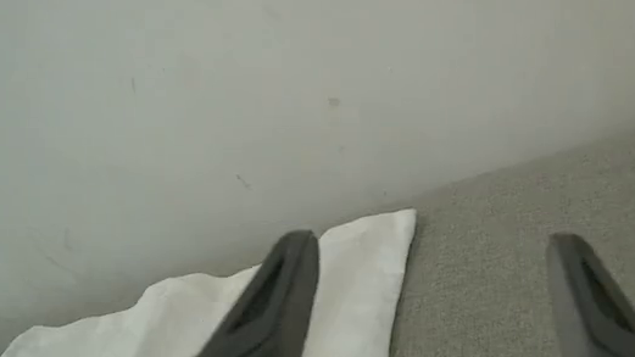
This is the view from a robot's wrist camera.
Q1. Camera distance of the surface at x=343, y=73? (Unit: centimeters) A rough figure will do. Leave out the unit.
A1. 51

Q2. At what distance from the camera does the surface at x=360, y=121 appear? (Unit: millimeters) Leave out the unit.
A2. 533

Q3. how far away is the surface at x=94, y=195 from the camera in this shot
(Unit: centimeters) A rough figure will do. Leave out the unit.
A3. 64

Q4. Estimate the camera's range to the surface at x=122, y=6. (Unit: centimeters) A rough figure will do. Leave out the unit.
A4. 51

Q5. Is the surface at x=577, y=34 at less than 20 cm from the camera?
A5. no

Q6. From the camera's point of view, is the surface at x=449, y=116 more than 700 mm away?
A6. no

